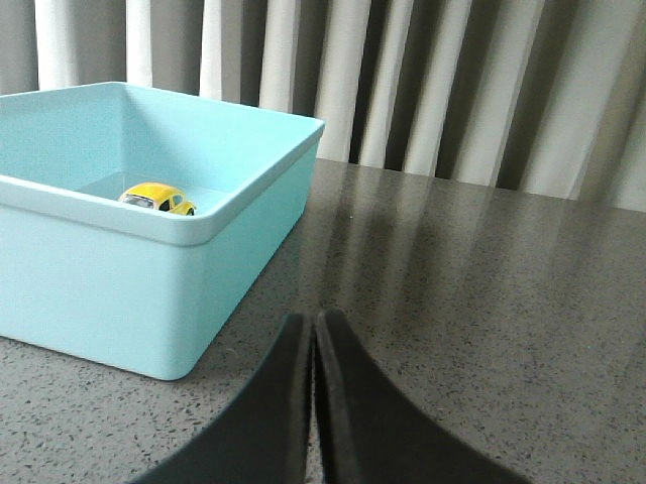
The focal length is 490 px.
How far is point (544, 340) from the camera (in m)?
0.37
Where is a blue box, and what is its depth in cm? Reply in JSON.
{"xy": [113, 282], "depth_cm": 24.5}
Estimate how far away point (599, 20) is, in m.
0.67
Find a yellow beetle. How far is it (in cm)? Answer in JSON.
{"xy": [153, 196], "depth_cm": 40.3}
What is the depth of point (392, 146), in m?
0.79
